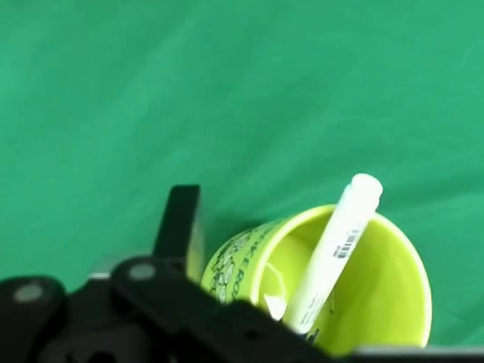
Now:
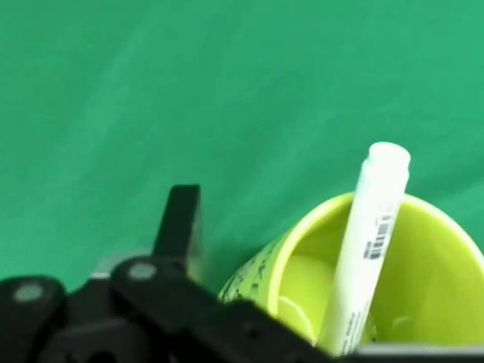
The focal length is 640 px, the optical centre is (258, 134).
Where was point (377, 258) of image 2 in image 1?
[342, 258]
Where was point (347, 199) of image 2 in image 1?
[329, 209]
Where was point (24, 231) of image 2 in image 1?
[69, 176]
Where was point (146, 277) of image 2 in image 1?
on the gripper
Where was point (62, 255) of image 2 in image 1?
[94, 201]
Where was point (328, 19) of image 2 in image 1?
[350, 34]
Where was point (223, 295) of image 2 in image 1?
[219, 256]
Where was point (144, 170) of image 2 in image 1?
[172, 142]
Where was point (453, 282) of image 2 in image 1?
[399, 285]
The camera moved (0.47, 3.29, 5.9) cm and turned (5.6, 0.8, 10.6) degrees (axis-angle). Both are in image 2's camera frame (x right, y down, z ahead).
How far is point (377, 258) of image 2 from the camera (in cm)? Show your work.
Same point in image 1: (342, 258)
Lens distortion: small
Corrected for the turn = (342, 258) rotated by (-5.6, -0.8, -10.6) degrees = (362, 306)
Disparity in y = 306 - 258 = 48 px
Pixels from centre = 306 - 134 = 172 px
Depth = (focal length · move down - pixels from centre · move ahead) / disparity = (640 · 3.29 - 172 · 5.9) / 48 = (2105.6 - 1014.8) / 48 = 1090.8 / 48 = 22.7 cm
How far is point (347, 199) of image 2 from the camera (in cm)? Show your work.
Same point in image 1: (329, 209)
Lens distortion: small
Corrected for the turn = (329, 209) rotated by (-5.6, -0.8, -10.6) degrees = (340, 259)
Disparity in y = 259 - 199 = 60 px
Pixels from centre = 259 - 134 = 125 px
Depth = (focal length · move down - pixels from centre · move ahead) / disparity = (640 · 3.29 - 125 · 5.9) / 60 = (2105.6 - 737.5) / 60 = 1368.1 / 60 = 22.8 cm
